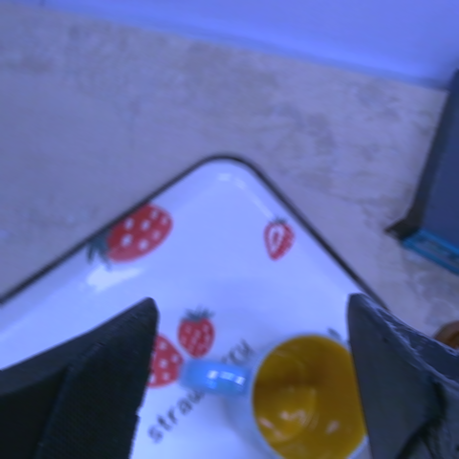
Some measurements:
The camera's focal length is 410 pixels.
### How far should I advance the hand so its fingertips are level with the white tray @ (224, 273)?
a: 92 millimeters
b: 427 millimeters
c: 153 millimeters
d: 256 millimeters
c

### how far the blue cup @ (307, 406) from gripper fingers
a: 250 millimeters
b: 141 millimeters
a

